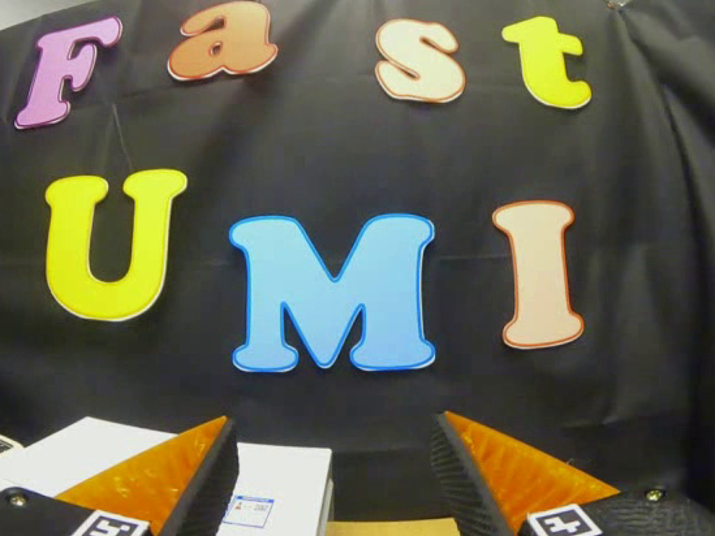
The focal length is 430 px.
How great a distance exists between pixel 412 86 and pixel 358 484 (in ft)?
2.817

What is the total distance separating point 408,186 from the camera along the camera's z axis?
2.385ft

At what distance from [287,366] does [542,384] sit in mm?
470

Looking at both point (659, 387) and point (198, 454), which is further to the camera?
point (659, 387)

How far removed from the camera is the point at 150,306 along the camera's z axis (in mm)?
672

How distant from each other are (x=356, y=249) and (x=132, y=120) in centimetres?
53.5

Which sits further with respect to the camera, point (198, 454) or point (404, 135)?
point (404, 135)

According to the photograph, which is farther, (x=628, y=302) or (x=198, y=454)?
(x=628, y=302)

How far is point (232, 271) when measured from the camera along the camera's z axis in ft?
2.290

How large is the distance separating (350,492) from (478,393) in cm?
31.4

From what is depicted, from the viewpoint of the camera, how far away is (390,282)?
0.714m

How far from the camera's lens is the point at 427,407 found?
69.9 cm

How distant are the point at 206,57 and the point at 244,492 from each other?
33.71 inches

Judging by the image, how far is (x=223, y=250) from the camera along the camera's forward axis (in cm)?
69.9

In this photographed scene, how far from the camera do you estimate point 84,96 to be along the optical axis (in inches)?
27.29

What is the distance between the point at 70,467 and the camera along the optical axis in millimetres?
387

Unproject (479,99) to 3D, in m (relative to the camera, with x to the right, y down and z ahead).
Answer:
(0.250, -0.377, 0.748)

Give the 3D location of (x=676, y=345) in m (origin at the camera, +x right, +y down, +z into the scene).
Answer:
(0.675, 0.195, 0.672)

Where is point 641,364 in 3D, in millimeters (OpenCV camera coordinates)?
(580, 231, 683)

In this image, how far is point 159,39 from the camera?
0.708 meters

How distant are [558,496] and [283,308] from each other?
64.1 centimetres
